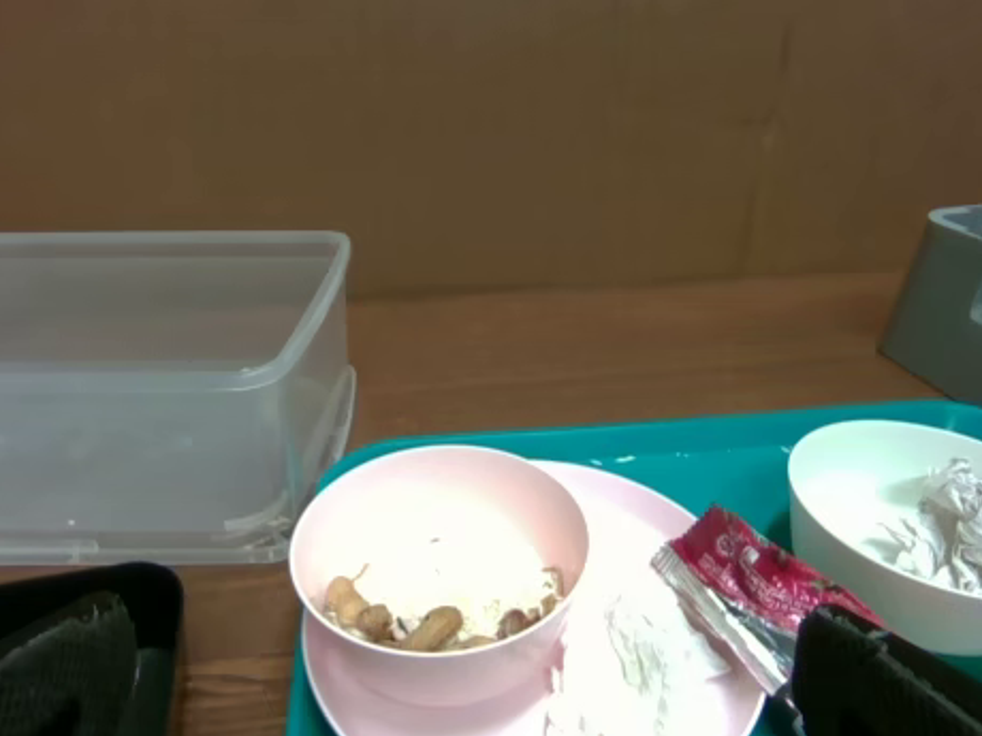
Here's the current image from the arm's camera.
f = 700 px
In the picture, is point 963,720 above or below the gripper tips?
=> below
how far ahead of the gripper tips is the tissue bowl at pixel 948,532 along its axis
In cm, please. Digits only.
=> 17.6
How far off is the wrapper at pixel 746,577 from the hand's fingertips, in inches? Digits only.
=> 7.7
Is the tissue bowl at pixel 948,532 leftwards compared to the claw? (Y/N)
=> N
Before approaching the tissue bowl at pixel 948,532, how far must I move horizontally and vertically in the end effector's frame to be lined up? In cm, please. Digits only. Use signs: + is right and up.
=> 21.6, -12.1
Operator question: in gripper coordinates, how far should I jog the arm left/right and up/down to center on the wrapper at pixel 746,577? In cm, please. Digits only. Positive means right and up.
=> 10.4, -10.4
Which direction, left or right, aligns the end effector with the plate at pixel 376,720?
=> left
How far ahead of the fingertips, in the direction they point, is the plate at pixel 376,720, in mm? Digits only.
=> 102
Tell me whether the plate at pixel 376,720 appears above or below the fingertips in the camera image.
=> below
